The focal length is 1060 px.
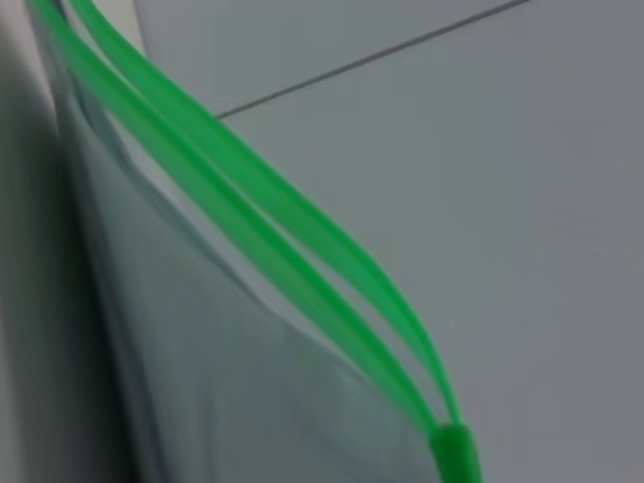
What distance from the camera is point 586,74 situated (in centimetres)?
55.2

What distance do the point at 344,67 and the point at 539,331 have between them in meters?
0.180

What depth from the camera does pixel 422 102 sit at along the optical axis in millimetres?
567

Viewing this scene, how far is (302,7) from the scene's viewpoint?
60.5 cm

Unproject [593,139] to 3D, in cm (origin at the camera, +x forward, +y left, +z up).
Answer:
(54.0, -13.6, 5.1)

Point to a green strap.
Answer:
[220,169]

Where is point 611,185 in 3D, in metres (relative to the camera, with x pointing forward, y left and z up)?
(0.532, -0.142, 0.028)

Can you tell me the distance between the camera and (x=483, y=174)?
54.6 centimetres

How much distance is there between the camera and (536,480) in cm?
49.7

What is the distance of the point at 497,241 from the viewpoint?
1.753 feet

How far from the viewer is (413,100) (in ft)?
1.864

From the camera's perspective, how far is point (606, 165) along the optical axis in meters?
0.535

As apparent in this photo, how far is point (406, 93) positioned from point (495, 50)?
0.052 metres

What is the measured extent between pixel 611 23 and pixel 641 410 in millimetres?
199
